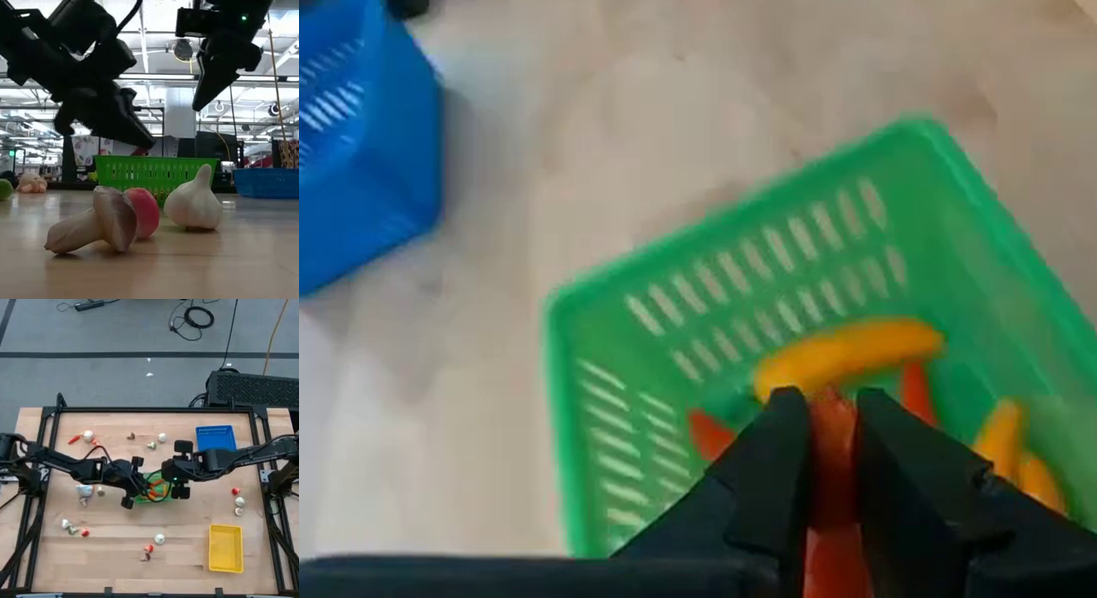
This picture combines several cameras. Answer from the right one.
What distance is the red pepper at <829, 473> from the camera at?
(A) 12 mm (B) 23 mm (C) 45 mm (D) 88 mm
(D)

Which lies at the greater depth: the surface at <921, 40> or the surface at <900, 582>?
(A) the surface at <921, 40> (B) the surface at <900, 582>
(A)

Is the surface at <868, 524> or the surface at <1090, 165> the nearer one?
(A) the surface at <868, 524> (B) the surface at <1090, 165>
(A)

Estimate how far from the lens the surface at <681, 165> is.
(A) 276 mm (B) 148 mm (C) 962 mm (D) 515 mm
(A)

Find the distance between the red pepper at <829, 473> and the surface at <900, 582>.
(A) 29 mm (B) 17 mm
(B)

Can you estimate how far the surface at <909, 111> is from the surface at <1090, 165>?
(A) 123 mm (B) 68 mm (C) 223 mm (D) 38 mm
(B)

